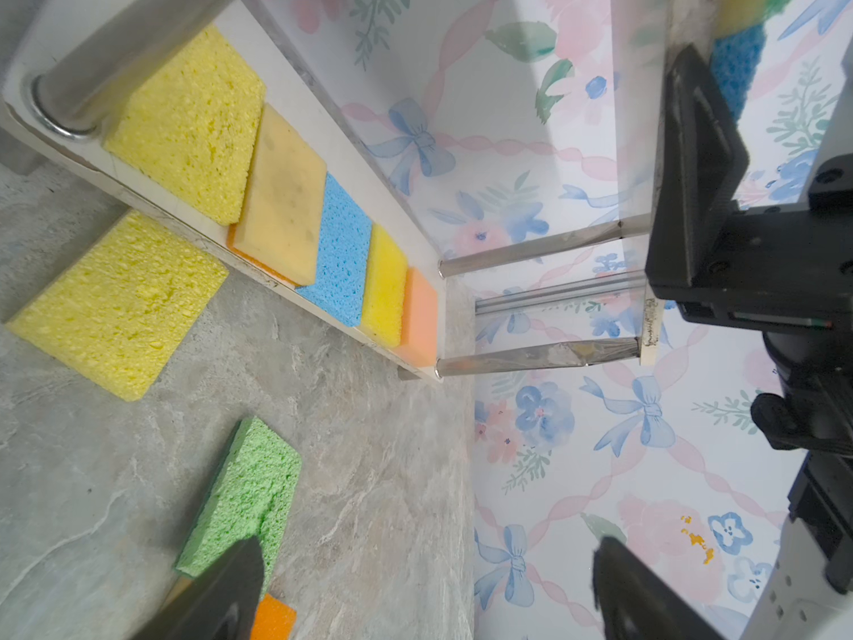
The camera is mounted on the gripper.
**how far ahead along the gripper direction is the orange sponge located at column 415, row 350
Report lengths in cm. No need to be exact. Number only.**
34

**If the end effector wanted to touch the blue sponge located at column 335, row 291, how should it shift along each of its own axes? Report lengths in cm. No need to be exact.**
left: 8, down: 3, forward: 28

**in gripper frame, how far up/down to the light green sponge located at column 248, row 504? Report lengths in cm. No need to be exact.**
down: 16

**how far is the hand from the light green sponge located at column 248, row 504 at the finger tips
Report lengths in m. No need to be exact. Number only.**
0.27

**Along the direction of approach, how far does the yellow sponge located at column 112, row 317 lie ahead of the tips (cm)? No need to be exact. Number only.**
17

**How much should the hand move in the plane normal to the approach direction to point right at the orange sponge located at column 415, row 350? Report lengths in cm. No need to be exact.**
left: 1, down: 13

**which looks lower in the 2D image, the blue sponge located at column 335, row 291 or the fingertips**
the fingertips

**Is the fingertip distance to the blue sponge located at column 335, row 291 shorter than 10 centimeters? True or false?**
false

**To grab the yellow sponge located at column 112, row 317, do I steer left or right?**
left

